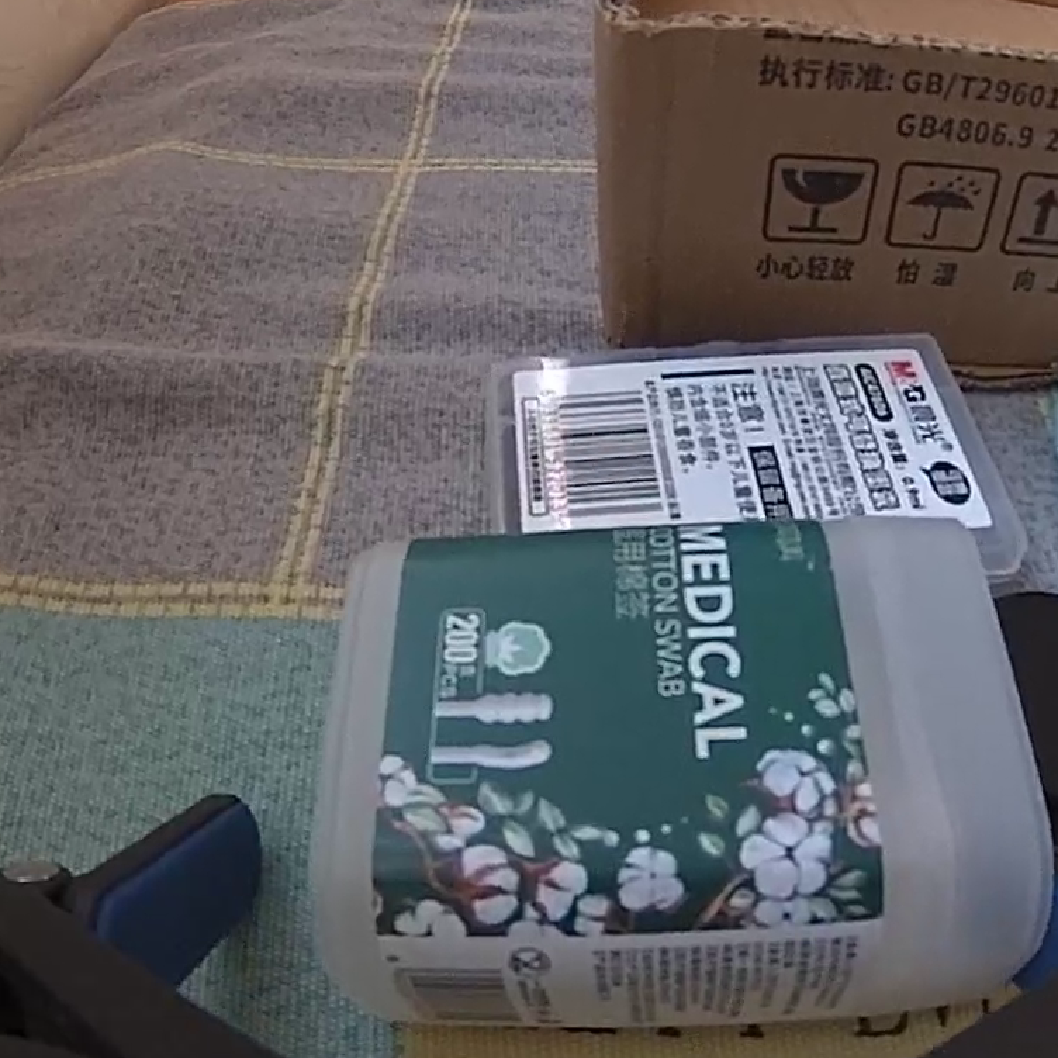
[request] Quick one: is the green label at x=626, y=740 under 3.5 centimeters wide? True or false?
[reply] False
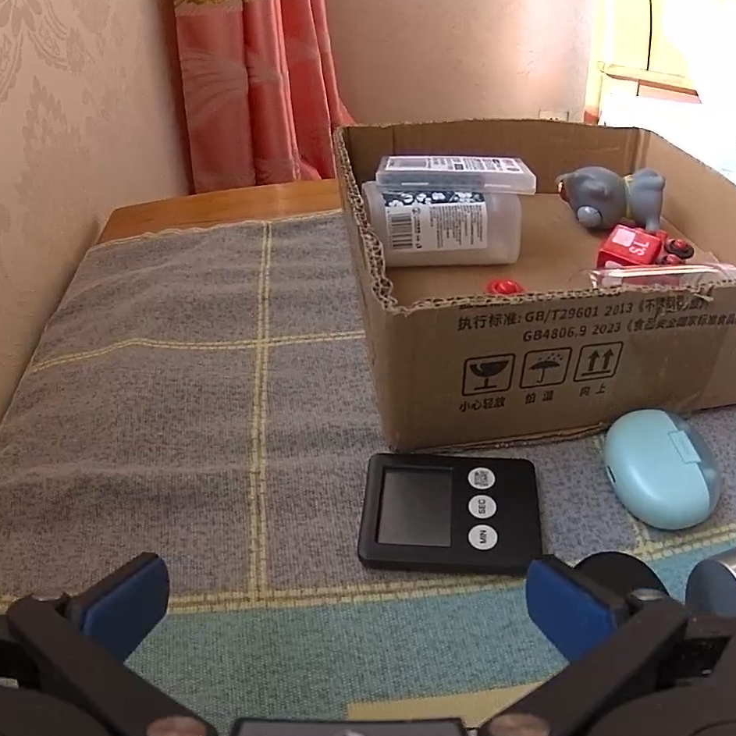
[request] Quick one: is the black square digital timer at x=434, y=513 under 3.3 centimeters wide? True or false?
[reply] False
